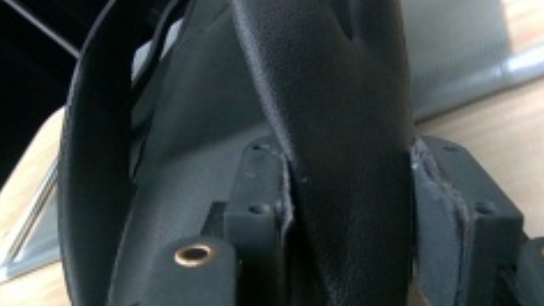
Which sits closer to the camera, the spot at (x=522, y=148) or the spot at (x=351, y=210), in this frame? The spot at (x=351, y=210).
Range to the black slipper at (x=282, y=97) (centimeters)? Roughly 9.4 cm.
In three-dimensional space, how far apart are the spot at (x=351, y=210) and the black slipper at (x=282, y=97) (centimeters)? Roughly 2.5 cm.
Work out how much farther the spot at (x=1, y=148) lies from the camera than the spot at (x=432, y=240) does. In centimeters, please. Roughly 134.5 cm.
